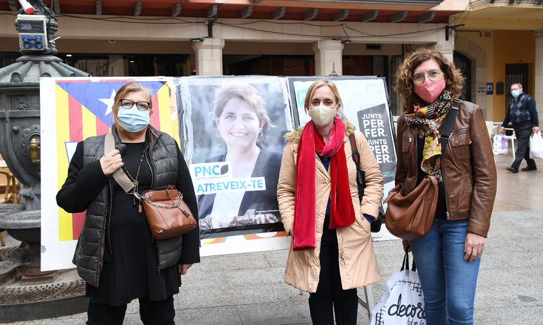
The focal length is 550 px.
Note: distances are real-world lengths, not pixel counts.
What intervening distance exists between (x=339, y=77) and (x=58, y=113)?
6.46 ft

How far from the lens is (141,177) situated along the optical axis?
2766 mm

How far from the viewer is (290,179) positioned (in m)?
3.29

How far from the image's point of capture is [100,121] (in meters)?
3.49

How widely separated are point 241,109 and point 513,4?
15321 mm

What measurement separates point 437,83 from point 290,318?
2199mm

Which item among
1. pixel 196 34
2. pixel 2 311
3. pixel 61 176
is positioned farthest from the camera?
pixel 196 34

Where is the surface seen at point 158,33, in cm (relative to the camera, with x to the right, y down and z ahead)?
(-301, -344, 1451)

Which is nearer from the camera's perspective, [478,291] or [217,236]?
[217,236]

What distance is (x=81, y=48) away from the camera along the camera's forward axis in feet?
51.1

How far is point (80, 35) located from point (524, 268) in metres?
12.0

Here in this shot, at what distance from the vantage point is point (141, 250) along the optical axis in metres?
2.76

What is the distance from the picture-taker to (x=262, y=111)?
12.4ft

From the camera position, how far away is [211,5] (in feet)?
46.4

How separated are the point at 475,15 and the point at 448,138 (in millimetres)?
16236

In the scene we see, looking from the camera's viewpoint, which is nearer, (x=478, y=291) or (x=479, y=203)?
(x=479, y=203)

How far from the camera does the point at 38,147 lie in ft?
14.4

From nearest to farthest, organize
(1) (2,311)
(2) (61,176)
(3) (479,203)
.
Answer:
1. (3) (479,203)
2. (2) (61,176)
3. (1) (2,311)

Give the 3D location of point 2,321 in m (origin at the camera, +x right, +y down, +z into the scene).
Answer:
(-2.02, 1.20, 4.11)

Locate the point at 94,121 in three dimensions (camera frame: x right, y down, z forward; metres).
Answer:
(-1.13, -0.26, 3.47)

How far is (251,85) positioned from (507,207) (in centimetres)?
600

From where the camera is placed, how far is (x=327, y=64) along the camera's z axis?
15.9 m

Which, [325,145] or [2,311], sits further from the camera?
[2,311]
